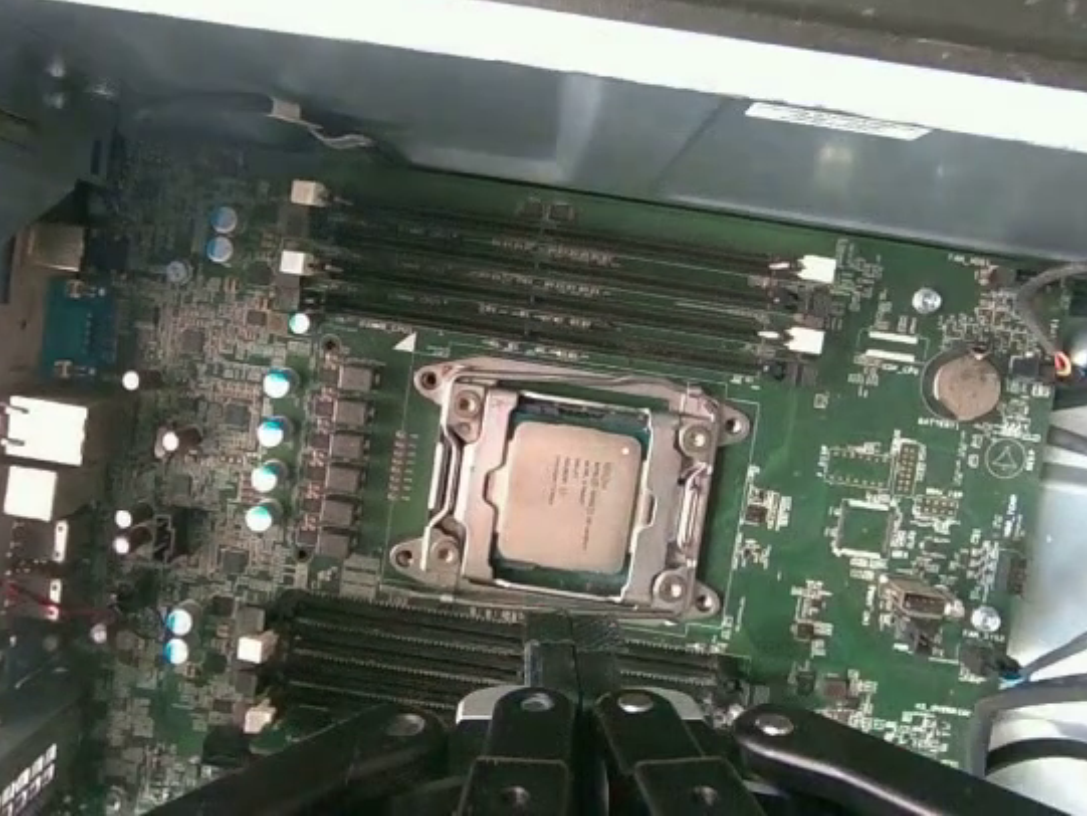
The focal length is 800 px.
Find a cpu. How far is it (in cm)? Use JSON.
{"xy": [569, 491], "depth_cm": 24.2}
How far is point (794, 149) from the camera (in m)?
0.167
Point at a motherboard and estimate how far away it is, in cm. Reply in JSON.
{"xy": [846, 517], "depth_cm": 25.0}
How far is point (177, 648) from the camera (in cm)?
24.7
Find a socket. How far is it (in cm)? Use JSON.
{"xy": [467, 517], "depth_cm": 24.4}
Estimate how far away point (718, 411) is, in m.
0.246
